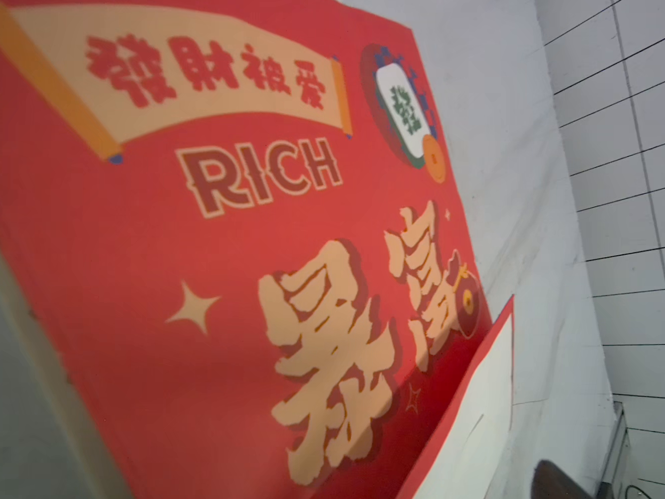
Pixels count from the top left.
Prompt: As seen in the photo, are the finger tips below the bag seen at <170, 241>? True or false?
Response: True.

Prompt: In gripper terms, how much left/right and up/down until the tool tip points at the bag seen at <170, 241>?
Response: For a straight-on approach to the bag seen at <170, 241>, shift the end effector 4.7 cm left and 5.8 cm up.

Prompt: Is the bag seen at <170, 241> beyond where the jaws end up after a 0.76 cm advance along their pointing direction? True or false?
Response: true

